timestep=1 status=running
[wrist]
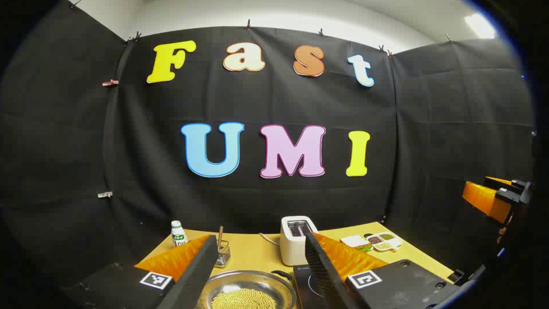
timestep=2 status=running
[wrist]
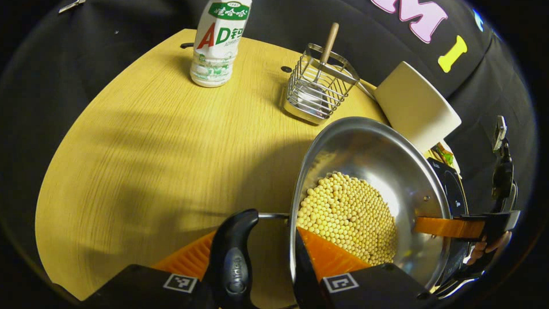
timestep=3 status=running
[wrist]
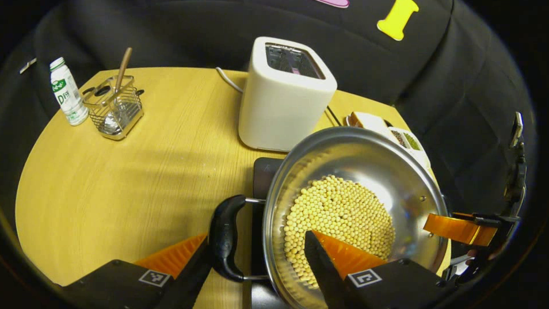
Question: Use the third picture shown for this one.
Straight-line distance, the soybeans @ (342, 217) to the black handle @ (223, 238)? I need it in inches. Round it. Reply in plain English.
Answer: My estimate is 7 inches.

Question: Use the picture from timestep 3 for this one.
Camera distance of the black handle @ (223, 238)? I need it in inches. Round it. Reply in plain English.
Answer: The black handle @ (223, 238) sits about 5 inches away.

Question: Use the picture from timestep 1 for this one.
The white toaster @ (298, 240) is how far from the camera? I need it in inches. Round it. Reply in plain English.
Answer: Looks like 23 inches.

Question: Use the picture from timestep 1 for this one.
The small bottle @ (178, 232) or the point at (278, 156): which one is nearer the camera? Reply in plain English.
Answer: That would be the small bottle @ (178, 232).

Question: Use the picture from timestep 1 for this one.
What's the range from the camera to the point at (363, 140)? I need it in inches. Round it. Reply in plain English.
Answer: Roughly 41 inches.

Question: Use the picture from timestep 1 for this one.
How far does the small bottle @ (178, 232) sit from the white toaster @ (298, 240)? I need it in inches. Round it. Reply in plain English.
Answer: About 17 inches apart.

